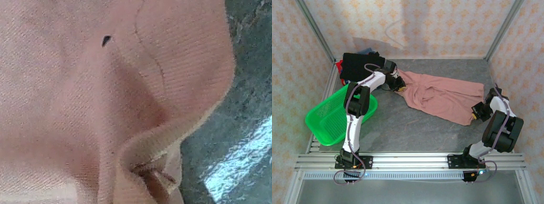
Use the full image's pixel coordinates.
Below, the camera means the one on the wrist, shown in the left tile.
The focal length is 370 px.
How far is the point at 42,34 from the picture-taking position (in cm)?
10.7

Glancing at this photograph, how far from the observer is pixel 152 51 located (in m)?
0.100

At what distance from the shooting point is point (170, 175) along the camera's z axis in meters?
0.123

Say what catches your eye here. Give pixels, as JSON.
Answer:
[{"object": "stitched hem", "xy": [145, 175]}]

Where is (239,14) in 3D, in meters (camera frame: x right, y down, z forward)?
(0.027, -0.023, 0.097)

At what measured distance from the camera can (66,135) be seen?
122 millimetres

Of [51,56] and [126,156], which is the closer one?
[126,156]

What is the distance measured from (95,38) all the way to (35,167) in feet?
0.166

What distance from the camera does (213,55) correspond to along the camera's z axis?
0.094m

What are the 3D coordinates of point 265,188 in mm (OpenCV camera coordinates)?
(42, 28, 123)

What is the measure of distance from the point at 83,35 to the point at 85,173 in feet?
0.148

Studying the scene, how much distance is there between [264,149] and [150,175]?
4.4 centimetres

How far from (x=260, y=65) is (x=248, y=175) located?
3.9 centimetres

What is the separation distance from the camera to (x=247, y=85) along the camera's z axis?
0.350ft

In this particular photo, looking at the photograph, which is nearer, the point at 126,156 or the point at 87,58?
the point at 126,156

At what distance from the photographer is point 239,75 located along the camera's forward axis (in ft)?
0.347

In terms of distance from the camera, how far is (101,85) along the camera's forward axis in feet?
0.349
